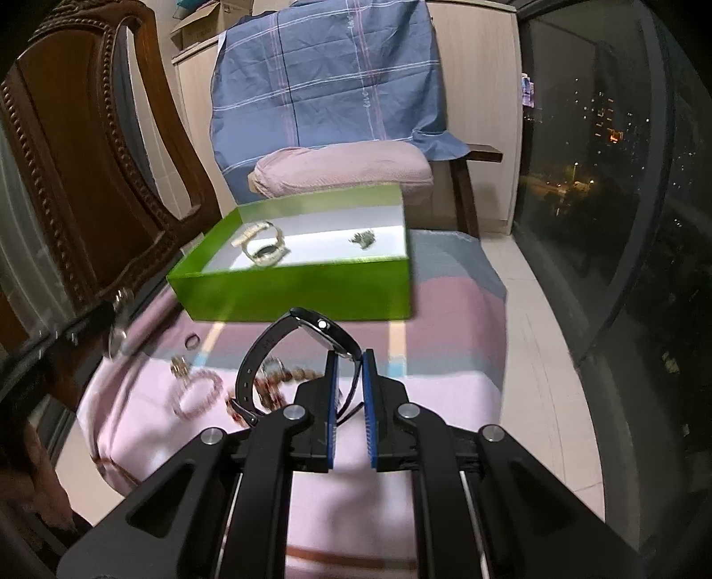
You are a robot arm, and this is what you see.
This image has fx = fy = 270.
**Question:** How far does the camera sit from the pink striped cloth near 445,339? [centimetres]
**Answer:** about 23.7 centimetres

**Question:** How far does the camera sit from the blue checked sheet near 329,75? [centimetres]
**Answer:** about 80.9 centimetres

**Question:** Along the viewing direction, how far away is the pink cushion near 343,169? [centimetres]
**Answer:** about 47.0 centimetres

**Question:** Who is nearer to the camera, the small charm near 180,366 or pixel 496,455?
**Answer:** pixel 496,455

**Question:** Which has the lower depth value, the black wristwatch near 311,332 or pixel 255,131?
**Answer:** the black wristwatch near 311,332

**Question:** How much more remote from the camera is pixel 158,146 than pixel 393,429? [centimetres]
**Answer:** about 83.1 centimetres

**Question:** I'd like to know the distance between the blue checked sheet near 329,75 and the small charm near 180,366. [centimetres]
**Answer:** about 106.4 centimetres

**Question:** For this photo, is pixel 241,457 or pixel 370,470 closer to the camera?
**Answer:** pixel 241,457

